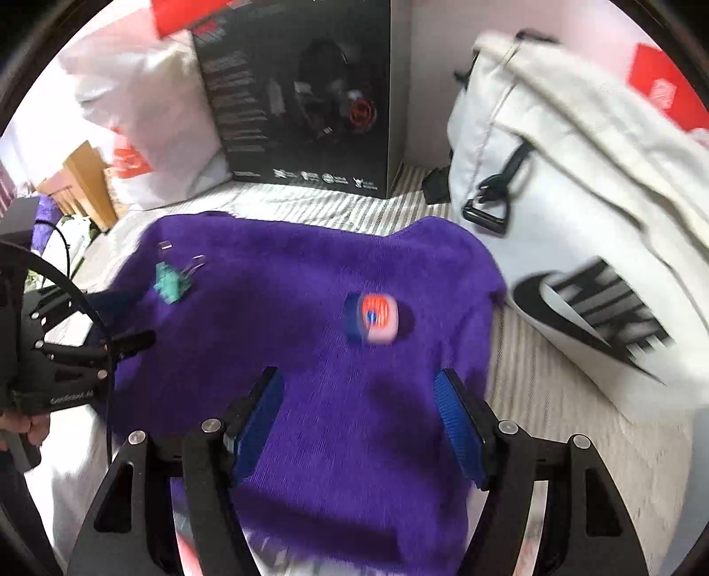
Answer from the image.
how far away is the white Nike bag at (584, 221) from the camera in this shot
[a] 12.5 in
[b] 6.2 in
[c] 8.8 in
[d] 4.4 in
d
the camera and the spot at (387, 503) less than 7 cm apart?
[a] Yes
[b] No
b
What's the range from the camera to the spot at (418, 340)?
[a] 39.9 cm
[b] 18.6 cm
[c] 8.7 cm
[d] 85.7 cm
b
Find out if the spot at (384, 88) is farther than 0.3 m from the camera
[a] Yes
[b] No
b
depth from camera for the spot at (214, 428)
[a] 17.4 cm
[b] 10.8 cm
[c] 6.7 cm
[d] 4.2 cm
c
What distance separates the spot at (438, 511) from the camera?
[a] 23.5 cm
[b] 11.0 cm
b
